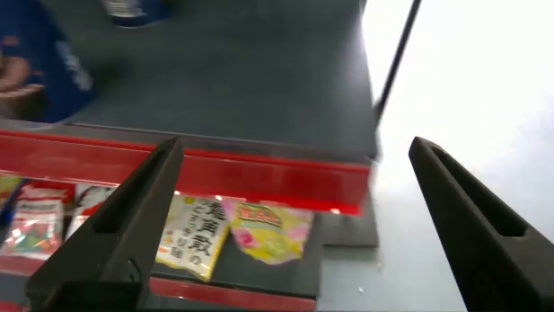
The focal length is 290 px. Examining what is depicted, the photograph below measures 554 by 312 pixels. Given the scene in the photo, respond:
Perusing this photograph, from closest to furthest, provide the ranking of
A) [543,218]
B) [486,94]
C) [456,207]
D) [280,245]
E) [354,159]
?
[456,207] < [354,159] < [280,245] < [543,218] < [486,94]

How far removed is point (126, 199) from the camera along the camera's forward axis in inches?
3.48

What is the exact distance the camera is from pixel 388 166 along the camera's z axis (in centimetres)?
120.0

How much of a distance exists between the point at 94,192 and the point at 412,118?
1255 mm

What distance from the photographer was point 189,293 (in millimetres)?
554

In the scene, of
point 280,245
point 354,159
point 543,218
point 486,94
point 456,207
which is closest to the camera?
point 456,207

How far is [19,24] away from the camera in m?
0.178

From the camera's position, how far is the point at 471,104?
1.365 meters

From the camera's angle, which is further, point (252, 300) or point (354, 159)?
point (252, 300)

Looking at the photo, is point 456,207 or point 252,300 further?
point 252,300

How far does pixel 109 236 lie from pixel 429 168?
0.107 metres

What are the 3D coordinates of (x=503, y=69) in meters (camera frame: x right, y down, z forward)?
(1.131, -0.432, 1.482)

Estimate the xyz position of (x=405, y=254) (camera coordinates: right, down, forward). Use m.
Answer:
(0.440, 0.340, 1.012)

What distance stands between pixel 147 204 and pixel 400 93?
1506mm

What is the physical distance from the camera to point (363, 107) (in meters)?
0.221

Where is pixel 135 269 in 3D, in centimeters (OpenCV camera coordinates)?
(-3.9, 3.1, 8.0)

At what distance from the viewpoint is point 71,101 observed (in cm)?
21.8

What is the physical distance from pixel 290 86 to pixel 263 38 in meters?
0.080

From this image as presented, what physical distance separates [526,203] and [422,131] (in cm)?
45.0

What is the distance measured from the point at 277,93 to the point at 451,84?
1505mm

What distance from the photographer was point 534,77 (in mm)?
1446

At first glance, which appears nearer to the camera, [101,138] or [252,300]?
[101,138]

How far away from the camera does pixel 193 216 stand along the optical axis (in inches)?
23.00
